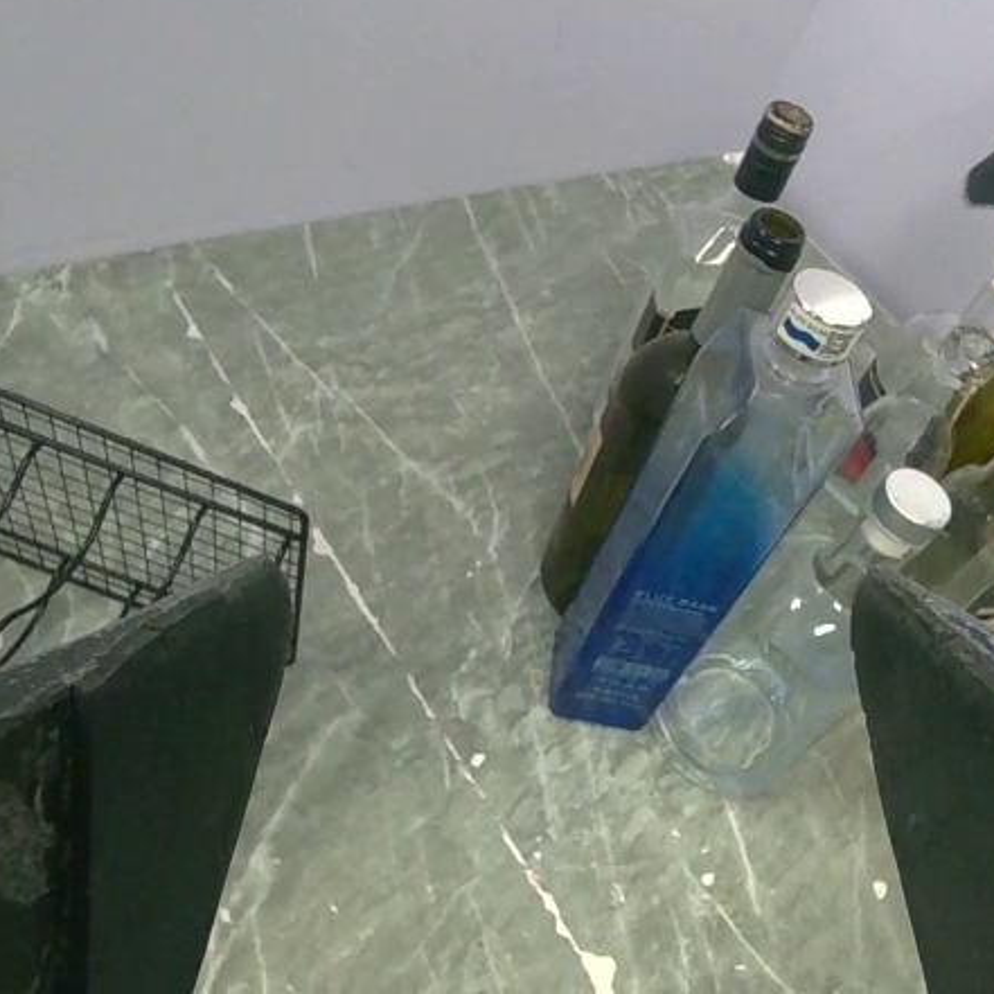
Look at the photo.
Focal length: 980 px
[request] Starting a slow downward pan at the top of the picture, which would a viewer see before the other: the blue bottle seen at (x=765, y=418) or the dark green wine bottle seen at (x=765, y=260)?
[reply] the dark green wine bottle
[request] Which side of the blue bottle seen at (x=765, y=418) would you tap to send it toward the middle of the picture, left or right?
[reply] right
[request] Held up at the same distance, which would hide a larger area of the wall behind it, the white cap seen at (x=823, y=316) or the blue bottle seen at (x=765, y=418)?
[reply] the blue bottle
